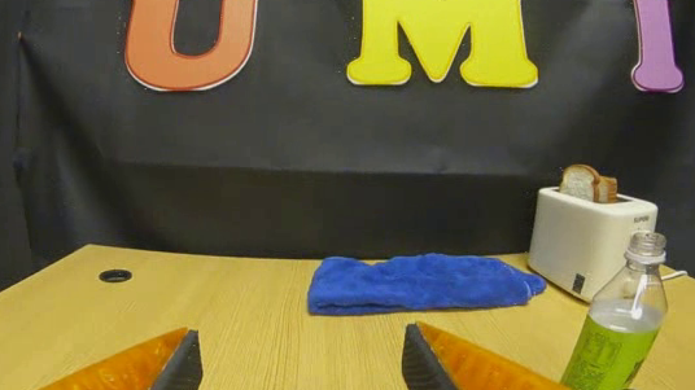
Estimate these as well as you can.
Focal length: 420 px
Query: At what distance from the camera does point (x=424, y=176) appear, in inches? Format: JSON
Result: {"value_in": 27.5}
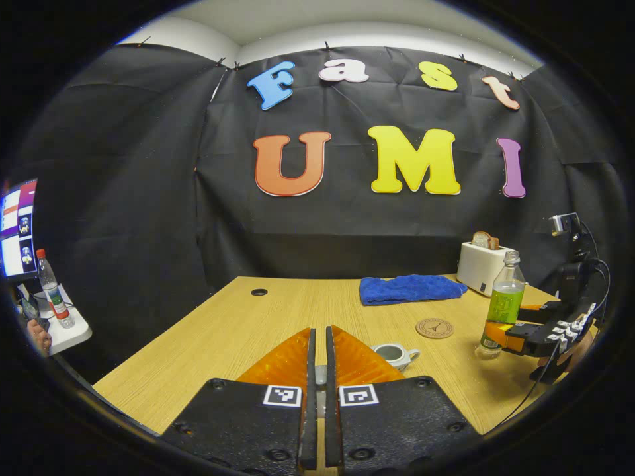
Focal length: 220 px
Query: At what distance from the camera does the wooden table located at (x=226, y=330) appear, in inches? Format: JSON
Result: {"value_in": 15.0}
